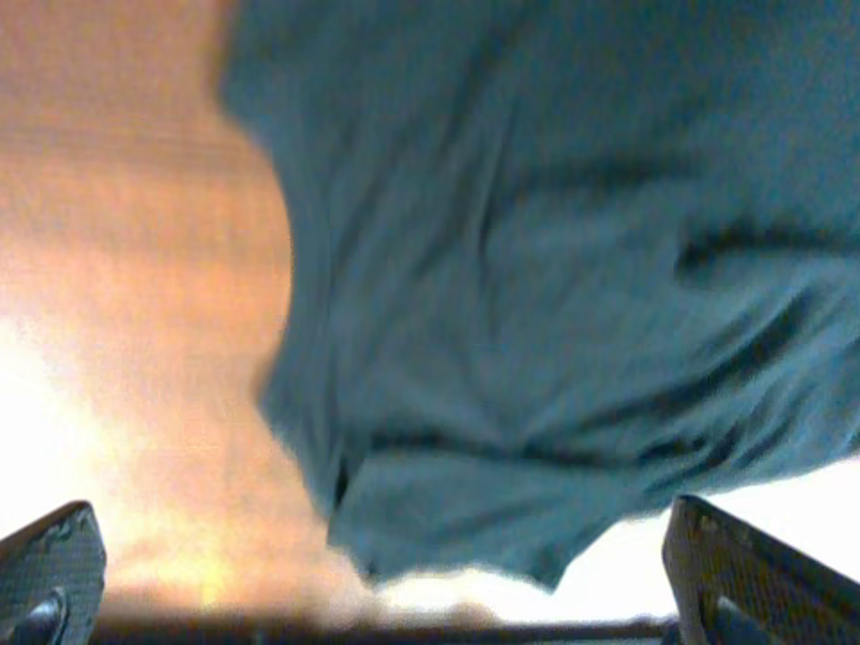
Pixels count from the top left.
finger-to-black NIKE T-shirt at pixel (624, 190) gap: 13 in
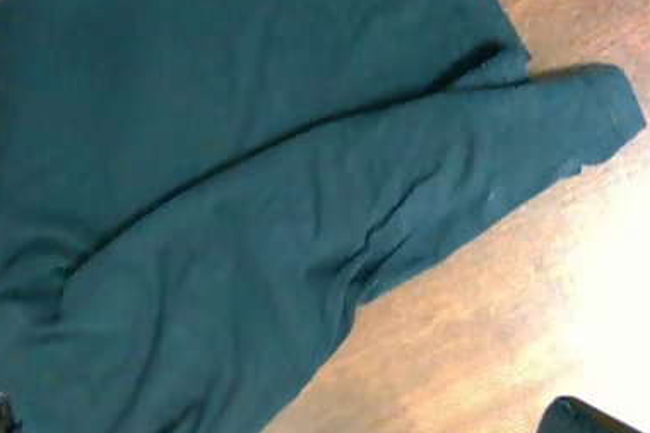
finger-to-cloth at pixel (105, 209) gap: 16 in
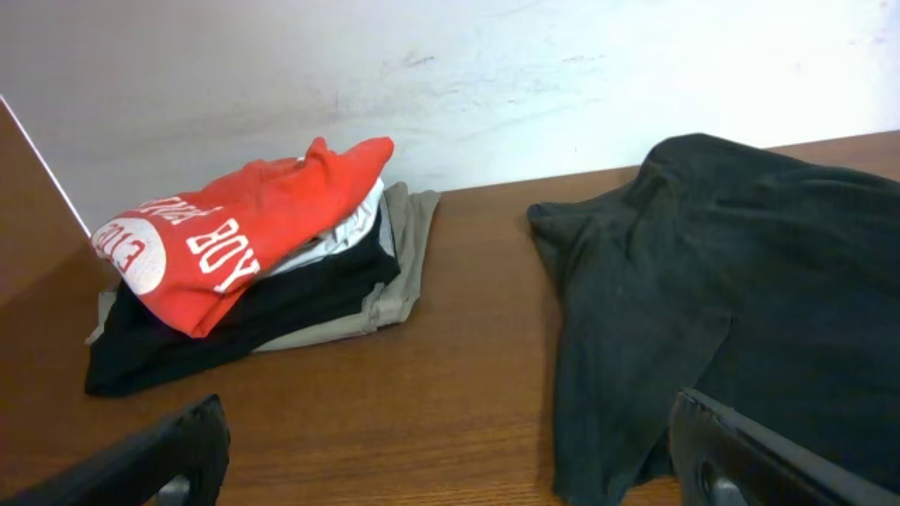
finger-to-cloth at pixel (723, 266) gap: 15 in
